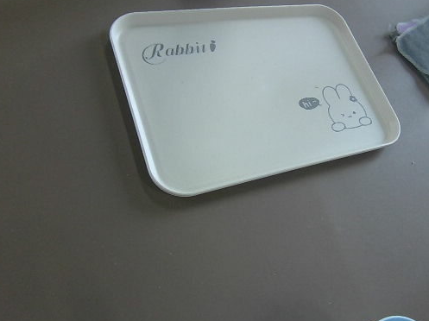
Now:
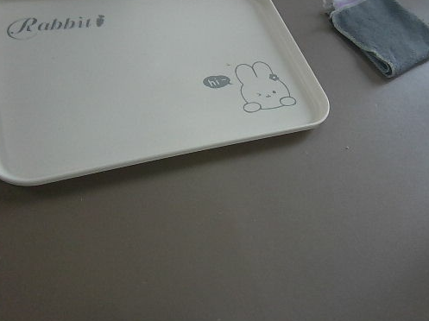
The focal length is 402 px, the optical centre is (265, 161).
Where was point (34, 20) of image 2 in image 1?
[162, 45]
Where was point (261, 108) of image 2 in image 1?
[346, 127]
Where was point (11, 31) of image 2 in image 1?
[145, 56]
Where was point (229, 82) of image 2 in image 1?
[318, 103]
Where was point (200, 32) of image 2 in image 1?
[291, 56]
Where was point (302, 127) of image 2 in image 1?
[381, 146]
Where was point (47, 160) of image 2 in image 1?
[193, 174]
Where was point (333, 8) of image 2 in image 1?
[397, 32]
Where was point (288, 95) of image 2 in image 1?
[365, 115]
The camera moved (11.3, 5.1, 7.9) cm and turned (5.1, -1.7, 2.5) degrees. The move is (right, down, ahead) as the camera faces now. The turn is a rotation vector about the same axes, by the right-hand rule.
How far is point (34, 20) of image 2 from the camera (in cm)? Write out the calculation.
In image 1: (162, 45)
Lens distortion: small
With the camera's turn undone = (162, 45) rotated by (-5.1, 1.7, -2.5) degrees = (173, 88)
Parallax in x = 173 - 34 = 139 px
Pixels from centre = 173 - 265 = -92 px
Depth = (focal length · move right - pixels from centre · move ahead) / parallax = (402 · 11.3 - (-92) · 7.9) / 139 = (4542.6 - (-726.8)) / 139 = 5269.4 / 139 = 37.9 cm
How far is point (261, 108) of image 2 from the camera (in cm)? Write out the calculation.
In image 1: (346, 127)
Lens distortion: small
With the camera's turn undone = (346, 127) rotated by (-5.1, 1.7, -2.5) degrees = (357, 159)
Parallax in x = 357 - 261 = 96 px
Pixels from centre = 357 - 265 = 92 px
Depth = (focal length · move right - pixels from centre · move ahead) / parallax = (402 · 11.3 - 92 · 7.9) / 96 = (4542.6 - 726.8) / 96 = 3815.8 / 96 = 39.7 cm
